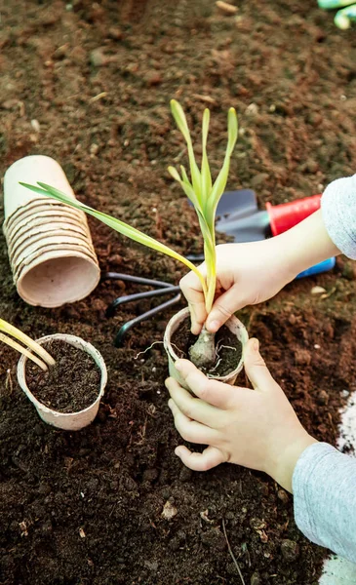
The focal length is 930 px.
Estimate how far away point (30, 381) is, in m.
0.809
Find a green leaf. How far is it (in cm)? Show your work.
Position in the image: (115, 224)
Opposite edges: (19, 183), (203, 277)
Apparent size = √((203 − 19)² + (277 − 183)²) = 207 px
True size ≈ 16.3 cm
Distance = focal length × true size / apparent size = 930 × 16.3 / 207 = 73.2 cm
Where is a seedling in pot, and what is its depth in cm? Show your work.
Position in the image: (202, 207)
Opposite edges: (173, 99), (198, 367)
Apparent size = √((198 − 173)² + (367 − 99)²) = 269 px
True size ≈ 21.2 cm
Distance = focal length × true size / apparent size = 930 × 21.2 / 269 = 73.3 cm
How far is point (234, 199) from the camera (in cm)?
102.1
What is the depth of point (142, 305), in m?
0.939
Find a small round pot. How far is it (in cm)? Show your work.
Position in the image: (66, 416)
Opposite edges: (65, 430), (66, 334)
Apparent size = √((66 − 65)² + (430 − 334)²) = 96 px
True size ≈ 8.3 cm
Distance = focal length × true size / apparent size = 930 × 8.3 / 96 = 80.4 cm
